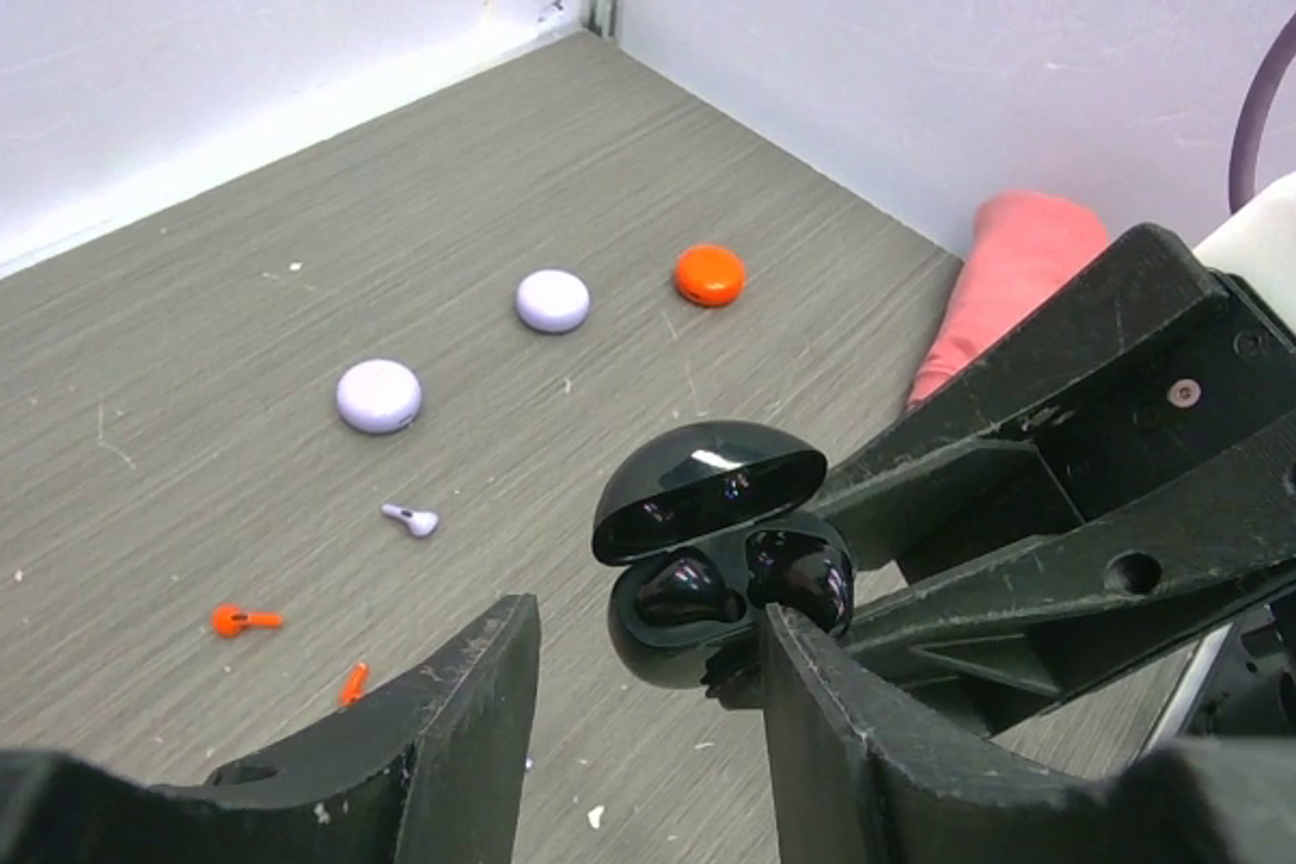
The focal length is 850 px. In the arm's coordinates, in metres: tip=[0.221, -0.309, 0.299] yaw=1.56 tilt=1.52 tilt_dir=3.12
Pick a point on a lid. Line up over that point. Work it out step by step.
Lid: at (712, 475)
Where the gripper would land: (641, 633)
Gap right in the picture ≈ 0.010 m
Gap up in the picture ≈ 0.021 m
Picture right, in the arm's axes = (cos(yaw), sin(yaw)) = (cos(1.56), sin(1.56)) = (0.011, 1.000)
Picture up, in the arm's axes = (-sin(yaw), cos(yaw)) = (-1.000, 0.011)
Move = gap right × picture right + gap up × picture up = 0.010 × (0.011, 1.000) + 0.021 × (-1.000, 0.011) = (-0.021, 0.010) m
Target = tip + move = (0.221, -0.309) + (-0.021, 0.010) = (0.200, -0.299) m
Length of the move = √((-0.021)² + 0.010²) = 0.023 m
Lined up to begin with (within 0.02 m)? 0.023 ≥ 0.02, so no
